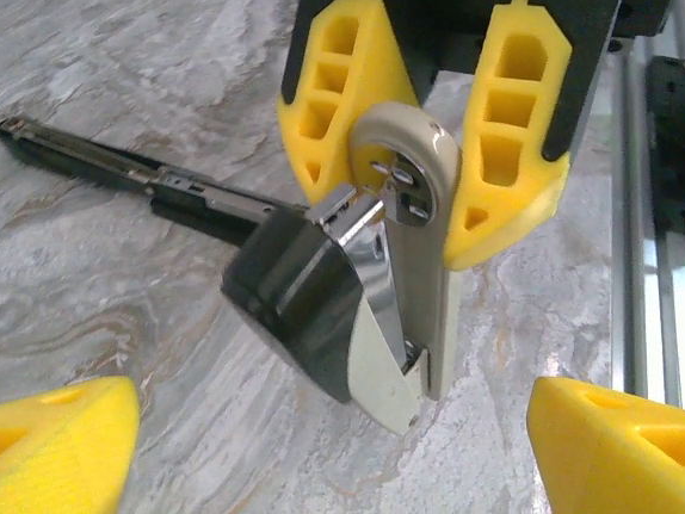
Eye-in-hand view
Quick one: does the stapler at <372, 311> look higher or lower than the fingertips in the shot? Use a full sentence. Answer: In the shot, the stapler at <372, 311> appears higher than the fingertips.
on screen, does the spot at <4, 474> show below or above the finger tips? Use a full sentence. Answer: In the photo, the spot at <4, 474> is below the finger tips.
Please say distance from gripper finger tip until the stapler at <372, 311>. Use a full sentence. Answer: The stapler at <372, 311> sits 4.2 cm from the gripper's fingertips.
